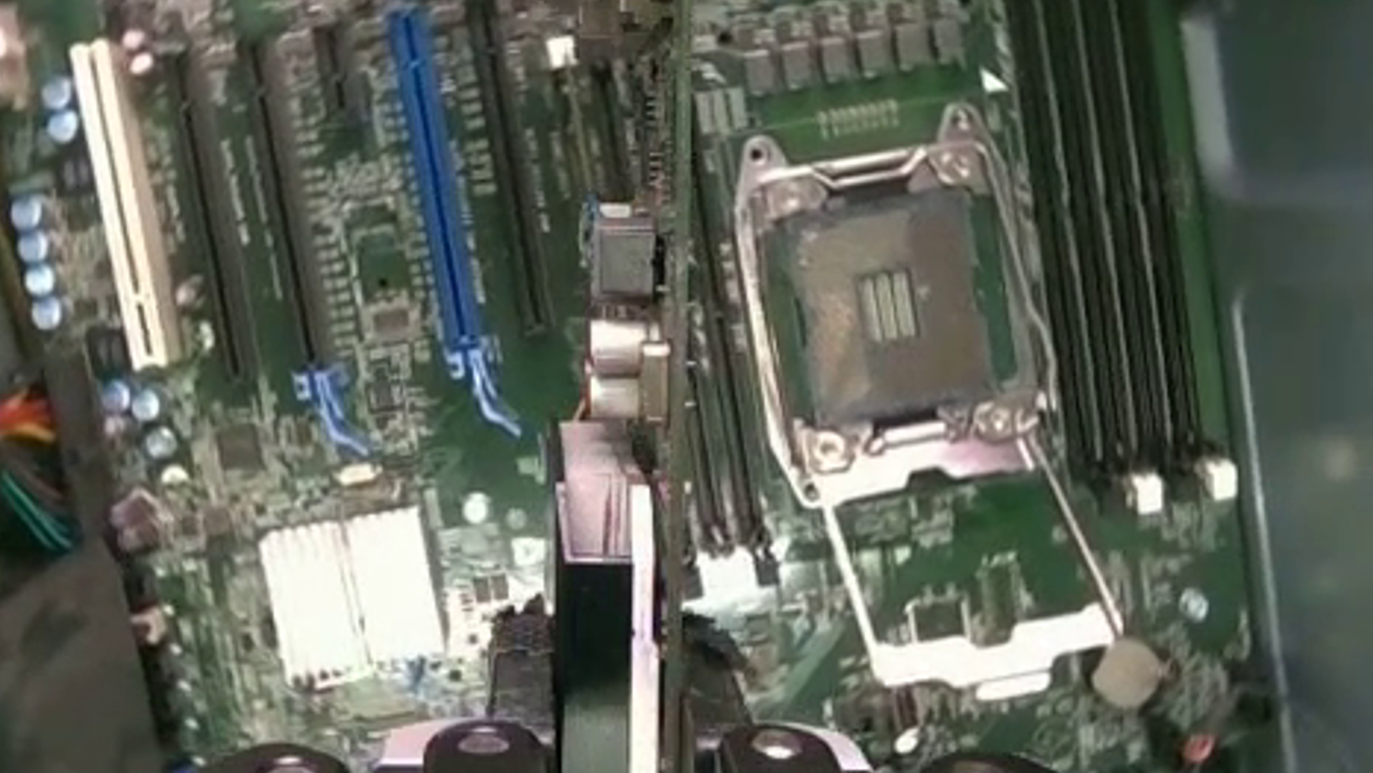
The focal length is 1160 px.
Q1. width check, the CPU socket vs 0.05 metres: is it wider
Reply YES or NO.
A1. YES

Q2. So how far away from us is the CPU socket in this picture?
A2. 0.317 metres

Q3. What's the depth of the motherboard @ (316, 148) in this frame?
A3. 0.313 metres

